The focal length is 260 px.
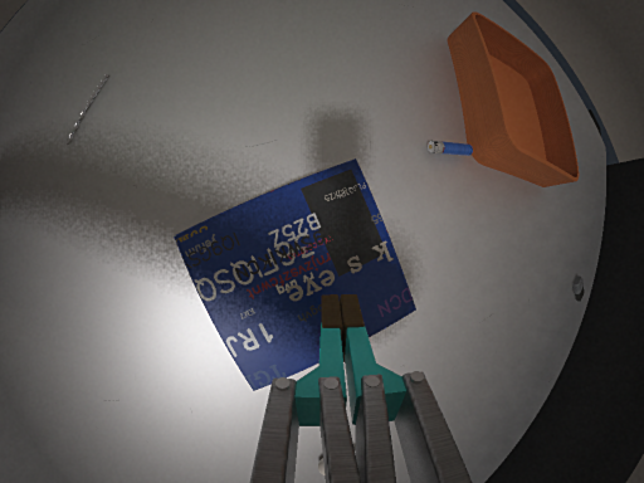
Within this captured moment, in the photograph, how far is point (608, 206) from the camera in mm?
318

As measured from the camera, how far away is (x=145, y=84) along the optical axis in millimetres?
142

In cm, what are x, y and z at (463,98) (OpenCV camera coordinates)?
(13.5, -13.6, 19.2)

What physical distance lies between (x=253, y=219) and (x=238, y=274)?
32mm

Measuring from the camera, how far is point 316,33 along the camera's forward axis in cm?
16.9

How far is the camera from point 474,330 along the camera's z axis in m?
0.197

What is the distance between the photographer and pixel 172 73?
146 mm

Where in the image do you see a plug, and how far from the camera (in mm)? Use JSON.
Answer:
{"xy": [577, 288], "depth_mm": 230}

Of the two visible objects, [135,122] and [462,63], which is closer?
[135,122]

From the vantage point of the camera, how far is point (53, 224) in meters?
0.125

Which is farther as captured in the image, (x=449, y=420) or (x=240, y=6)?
(x=449, y=420)

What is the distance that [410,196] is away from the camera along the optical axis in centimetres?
18.3

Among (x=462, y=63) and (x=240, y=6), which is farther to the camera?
(x=462, y=63)

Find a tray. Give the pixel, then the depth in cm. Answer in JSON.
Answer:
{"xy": [522, 103], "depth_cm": 21.7}

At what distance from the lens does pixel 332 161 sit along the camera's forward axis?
0.561 feet

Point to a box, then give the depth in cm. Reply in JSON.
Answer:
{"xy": [288, 269], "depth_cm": 14.1}

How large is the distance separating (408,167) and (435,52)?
14.7 cm

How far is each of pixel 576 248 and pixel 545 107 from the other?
8.12 inches

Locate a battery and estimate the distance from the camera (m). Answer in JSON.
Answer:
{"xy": [449, 147], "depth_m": 0.180}

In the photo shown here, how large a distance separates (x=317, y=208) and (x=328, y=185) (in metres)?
0.015

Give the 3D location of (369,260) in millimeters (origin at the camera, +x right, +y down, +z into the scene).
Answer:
(28, 12, 151)
